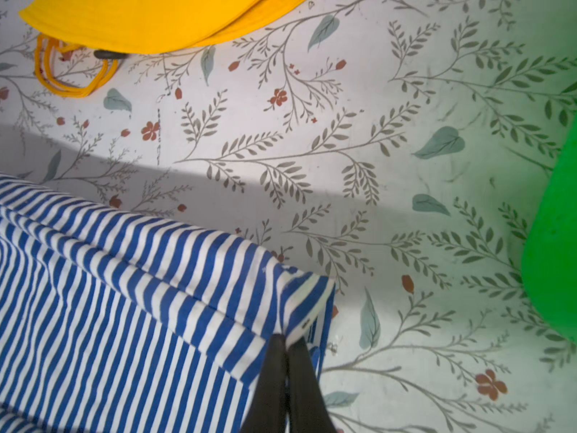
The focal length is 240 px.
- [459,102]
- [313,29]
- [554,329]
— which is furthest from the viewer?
[313,29]

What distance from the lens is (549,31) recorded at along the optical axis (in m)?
0.16

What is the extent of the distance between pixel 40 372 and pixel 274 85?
0.25m

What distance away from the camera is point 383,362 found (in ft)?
0.48

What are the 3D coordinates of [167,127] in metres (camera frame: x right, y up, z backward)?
(-0.099, 0.068, -0.196)

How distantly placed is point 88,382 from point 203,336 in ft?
0.33

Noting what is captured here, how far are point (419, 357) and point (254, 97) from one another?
19.9cm

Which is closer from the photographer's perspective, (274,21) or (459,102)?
(459,102)

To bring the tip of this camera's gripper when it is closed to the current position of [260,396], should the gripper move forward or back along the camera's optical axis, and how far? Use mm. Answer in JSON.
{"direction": "back", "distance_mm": 31}

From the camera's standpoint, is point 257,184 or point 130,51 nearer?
point 257,184

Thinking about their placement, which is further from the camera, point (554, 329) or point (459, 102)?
point (459, 102)

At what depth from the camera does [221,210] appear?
0.584ft

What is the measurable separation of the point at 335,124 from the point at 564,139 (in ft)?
0.46

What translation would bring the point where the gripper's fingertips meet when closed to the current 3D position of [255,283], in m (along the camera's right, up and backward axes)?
(-0.018, 0.015, -0.036)

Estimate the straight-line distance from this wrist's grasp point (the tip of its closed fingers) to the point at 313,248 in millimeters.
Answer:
75

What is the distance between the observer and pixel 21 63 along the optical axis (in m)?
0.23

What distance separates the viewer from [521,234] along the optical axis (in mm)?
145

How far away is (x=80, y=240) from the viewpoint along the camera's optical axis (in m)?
0.16

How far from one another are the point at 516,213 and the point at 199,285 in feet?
0.64

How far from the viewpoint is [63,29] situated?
8.37 inches

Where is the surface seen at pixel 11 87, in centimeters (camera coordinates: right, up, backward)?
(-27.0, 11.7, -23.1)

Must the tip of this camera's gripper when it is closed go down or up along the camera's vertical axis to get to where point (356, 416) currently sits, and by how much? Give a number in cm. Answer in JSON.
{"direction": "down", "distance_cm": 6.1}

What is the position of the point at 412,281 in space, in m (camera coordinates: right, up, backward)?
(0.077, -0.038, -0.151)

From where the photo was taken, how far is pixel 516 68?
0.521 ft

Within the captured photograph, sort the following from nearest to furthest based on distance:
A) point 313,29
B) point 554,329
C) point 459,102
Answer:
point 554,329
point 459,102
point 313,29

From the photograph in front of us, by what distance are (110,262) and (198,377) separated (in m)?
0.09

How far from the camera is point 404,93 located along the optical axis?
16.9cm
